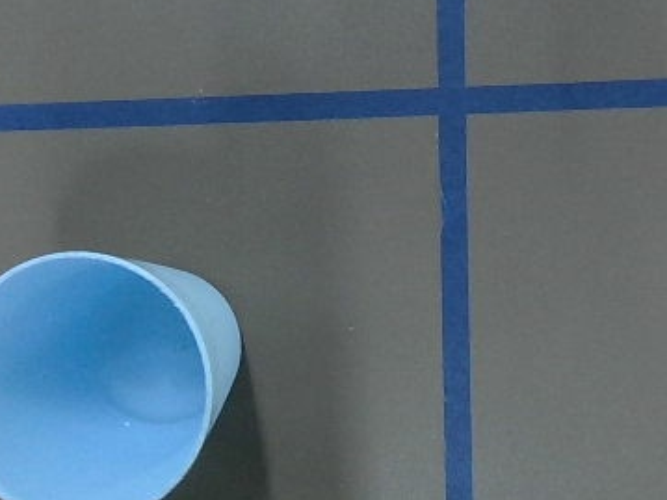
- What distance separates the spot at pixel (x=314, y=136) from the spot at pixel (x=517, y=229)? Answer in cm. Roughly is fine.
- 8 cm
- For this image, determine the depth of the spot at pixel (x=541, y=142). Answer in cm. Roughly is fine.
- 31 cm
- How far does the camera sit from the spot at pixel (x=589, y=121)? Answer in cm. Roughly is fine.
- 30 cm
